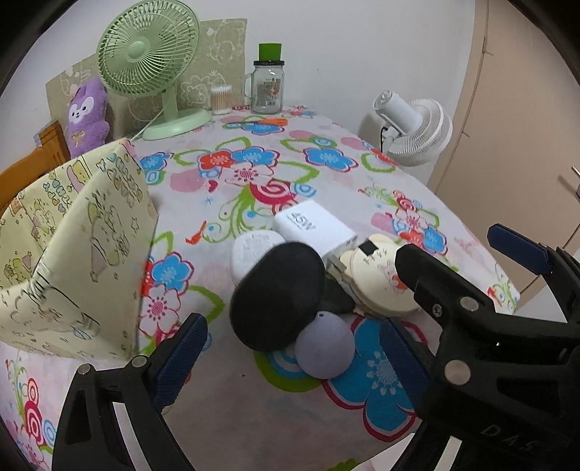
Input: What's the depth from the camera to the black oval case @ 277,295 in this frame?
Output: 132 millimetres
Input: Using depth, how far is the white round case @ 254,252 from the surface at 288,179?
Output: 137 millimetres
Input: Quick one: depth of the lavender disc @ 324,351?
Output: 130 millimetres
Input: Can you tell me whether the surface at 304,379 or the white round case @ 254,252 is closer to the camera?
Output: The surface at 304,379
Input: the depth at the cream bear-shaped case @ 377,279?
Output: 163 millimetres
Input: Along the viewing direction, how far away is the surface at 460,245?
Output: 212 millimetres
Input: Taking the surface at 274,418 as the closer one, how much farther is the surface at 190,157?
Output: 191 millimetres
